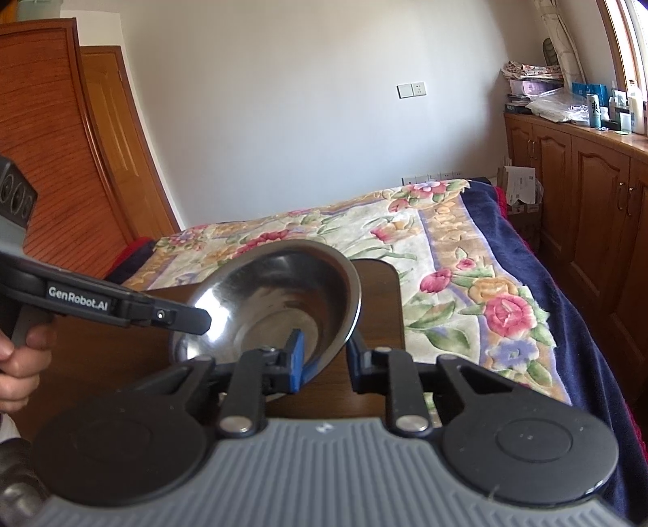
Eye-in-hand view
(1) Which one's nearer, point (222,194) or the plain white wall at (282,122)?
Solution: The plain white wall at (282,122).
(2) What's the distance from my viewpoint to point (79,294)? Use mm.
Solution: 114 millimetres.
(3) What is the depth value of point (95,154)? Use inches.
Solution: 38 inches.
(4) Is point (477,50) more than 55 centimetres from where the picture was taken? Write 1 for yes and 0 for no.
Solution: 1
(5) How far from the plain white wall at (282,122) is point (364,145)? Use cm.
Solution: 55 centimetres.
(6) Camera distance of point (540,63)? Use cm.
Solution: 121 centimetres.
